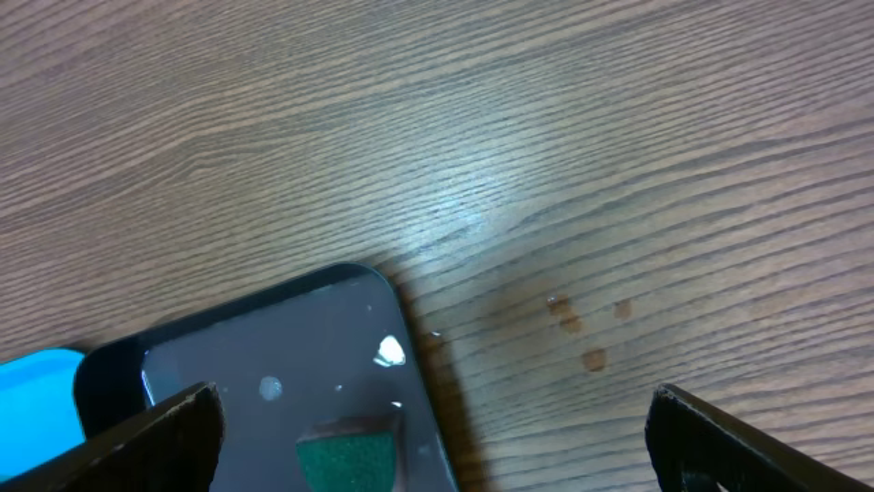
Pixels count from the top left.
Side of the green sponge at 347,453 the gripper is on (as seen in the image): right
For the green sponge at 347,453 versus the small black tray at 273,369 in the camera frame, the vertical direction is down.
Direction to move the gripper sideways, away from the small black tray at 273,369: right.
